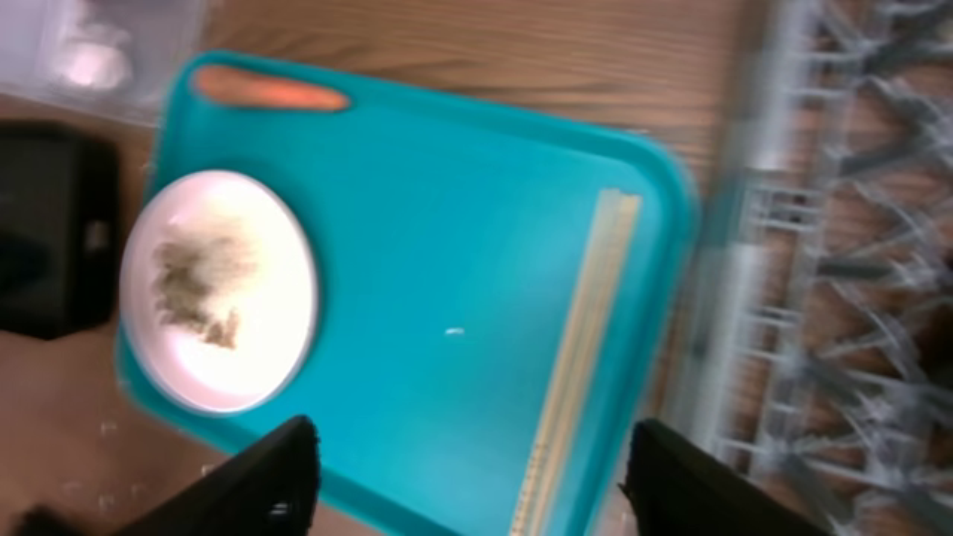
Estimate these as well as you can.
The chopsticks, left or right of the fingertips, and how much? Tell me briefly. 68 millimeters right.
How far forward must the end effector still travel before its fingertips draw even with the chopsticks? Tell me briefly. 181 millimeters.
